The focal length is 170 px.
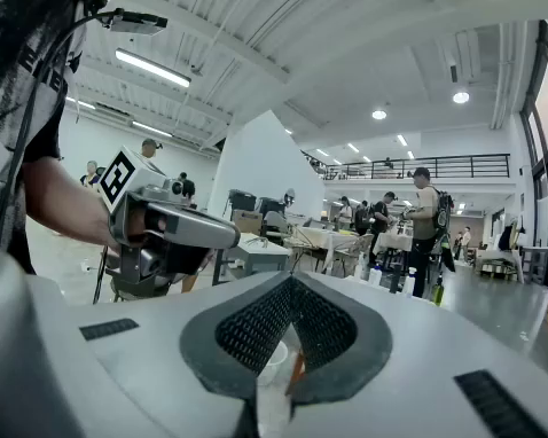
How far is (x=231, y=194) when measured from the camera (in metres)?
3.523

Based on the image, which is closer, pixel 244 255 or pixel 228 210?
pixel 244 255

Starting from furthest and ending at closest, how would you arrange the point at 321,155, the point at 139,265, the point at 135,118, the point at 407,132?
the point at 321,155 → the point at 407,132 → the point at 135,118 → the point at 139,265

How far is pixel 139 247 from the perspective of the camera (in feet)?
0.583

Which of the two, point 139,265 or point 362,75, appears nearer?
point 139,265

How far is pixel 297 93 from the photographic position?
1849mm

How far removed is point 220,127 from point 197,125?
36.18 inches

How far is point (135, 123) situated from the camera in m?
3.779

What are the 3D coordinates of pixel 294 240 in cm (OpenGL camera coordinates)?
(24.3, -26.3, -213.8)

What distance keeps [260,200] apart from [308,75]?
299.4cm

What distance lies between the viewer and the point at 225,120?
321.9 cm

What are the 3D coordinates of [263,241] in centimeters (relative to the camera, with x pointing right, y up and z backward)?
(-10.8, -22.2, -174.3)

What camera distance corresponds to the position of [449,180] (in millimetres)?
3854

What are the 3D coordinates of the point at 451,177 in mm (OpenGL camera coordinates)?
(5683, 1099, -3852)

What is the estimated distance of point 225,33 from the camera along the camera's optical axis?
1201 mm

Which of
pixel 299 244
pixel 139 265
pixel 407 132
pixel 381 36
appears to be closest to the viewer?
pixel 139 265

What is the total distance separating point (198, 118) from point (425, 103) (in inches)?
297.01

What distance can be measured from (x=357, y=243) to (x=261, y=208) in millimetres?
2661

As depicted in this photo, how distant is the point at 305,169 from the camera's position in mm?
5477

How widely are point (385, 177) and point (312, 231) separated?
6042 millimetres

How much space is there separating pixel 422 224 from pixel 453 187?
4.754 m

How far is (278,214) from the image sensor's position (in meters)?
3.115

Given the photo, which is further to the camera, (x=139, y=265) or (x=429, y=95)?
(x=429, y=95)
